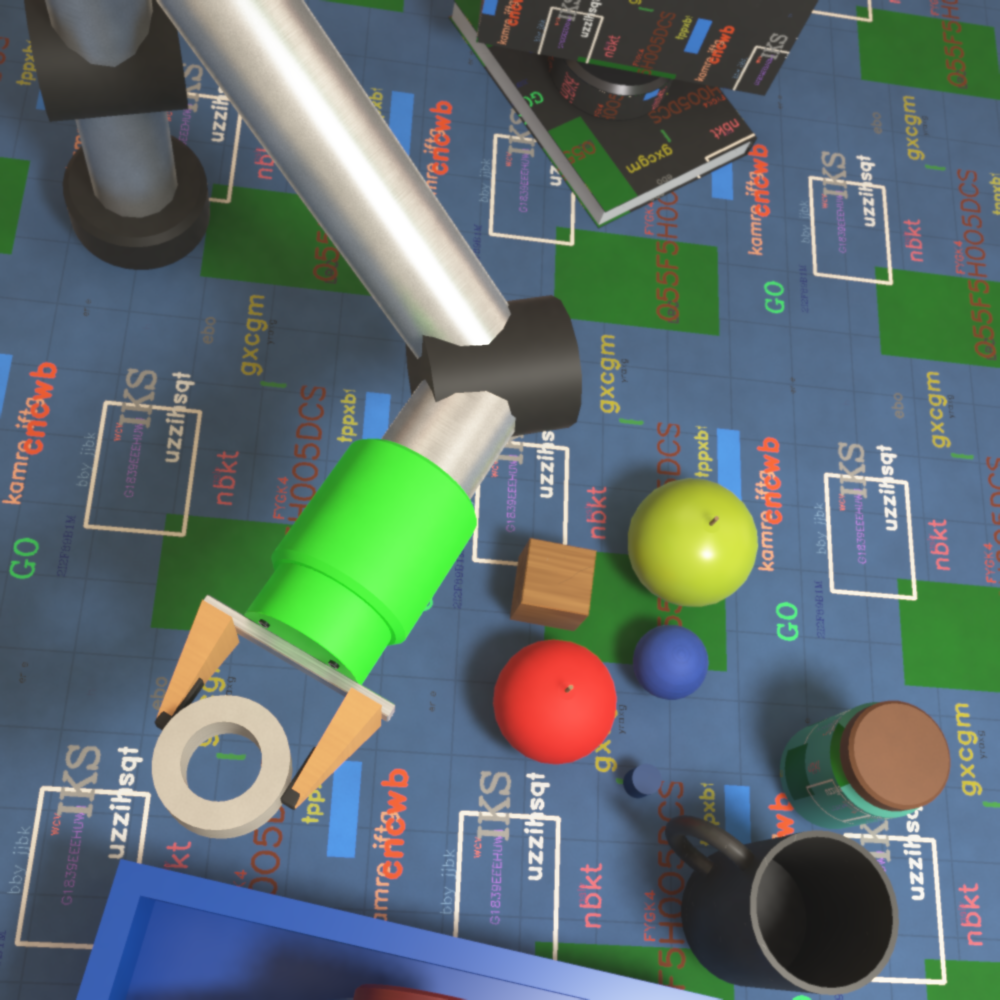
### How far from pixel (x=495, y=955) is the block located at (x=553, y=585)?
20.1 centimetres

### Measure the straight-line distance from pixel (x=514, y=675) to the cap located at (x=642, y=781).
9.6 centimetres

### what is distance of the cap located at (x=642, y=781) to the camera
68.3 centimetres

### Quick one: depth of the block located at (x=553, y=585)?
69.4 centimetres

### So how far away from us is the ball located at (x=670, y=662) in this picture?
68.7 centimetres

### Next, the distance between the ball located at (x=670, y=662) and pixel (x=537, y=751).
9.1 centimetres

